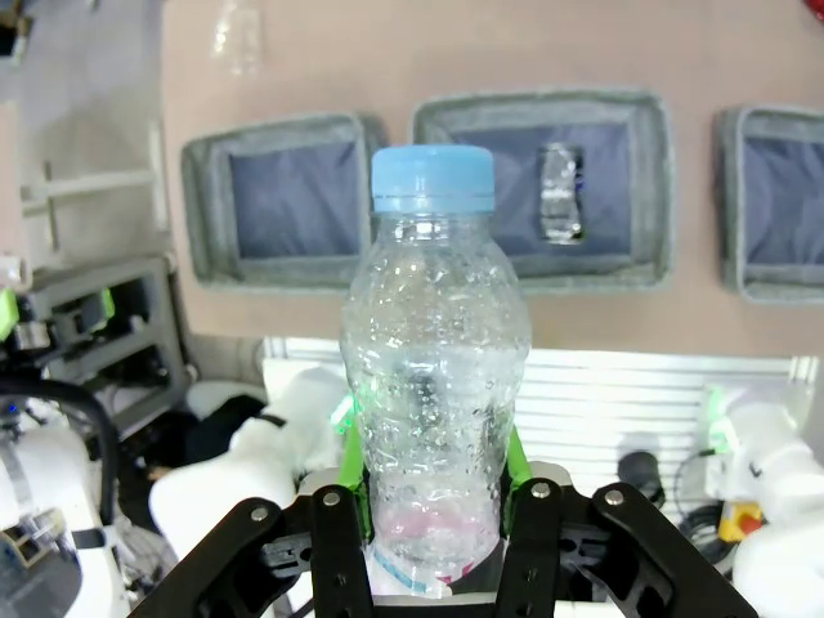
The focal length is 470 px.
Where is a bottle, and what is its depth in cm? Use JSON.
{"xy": [435, 318], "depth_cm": 9.8}
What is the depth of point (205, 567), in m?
0.081
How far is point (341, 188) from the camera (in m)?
0.618
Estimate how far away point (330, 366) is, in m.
0.881
